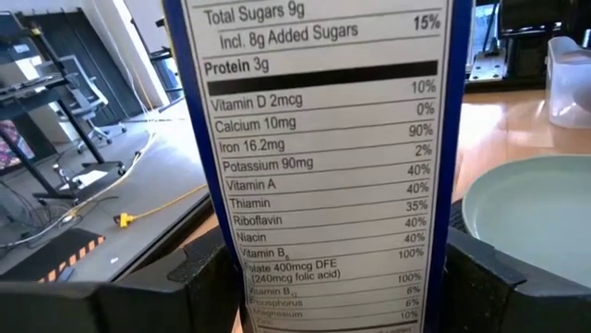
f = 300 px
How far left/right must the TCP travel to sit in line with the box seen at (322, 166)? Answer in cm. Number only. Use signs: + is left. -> +0.5
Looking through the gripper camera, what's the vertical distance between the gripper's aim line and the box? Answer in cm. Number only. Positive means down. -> -3.5
